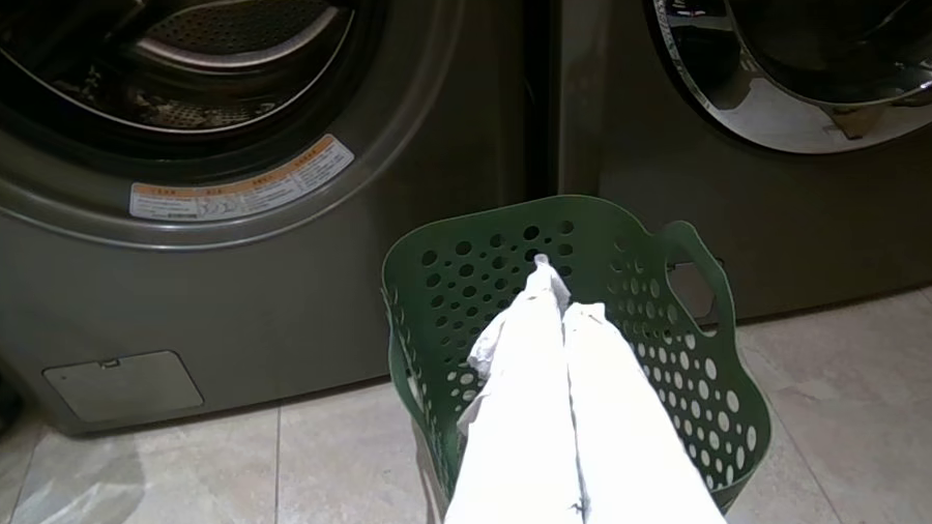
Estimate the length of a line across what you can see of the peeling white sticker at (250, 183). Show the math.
Actual span ≈ 24.5 cm
Edge pixels: (131, 214), (353, 158)
Span in pixels = √((353 − 131)² + (214 − 158)²) = 229 px
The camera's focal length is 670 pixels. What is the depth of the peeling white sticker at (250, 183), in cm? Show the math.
Depth = focal length × actual span ÷ span in pixels = 670 × 24.5 ÷ 229 = 71.7 cm
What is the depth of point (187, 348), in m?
0.832
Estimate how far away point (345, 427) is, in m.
0.929
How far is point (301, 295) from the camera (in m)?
0.824
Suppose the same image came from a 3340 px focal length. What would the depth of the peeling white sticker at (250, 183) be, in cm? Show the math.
Depth = focal length × actual span ÷ span in pixels = 3340 × 24.5 ÷ 229 = 357.3 cm
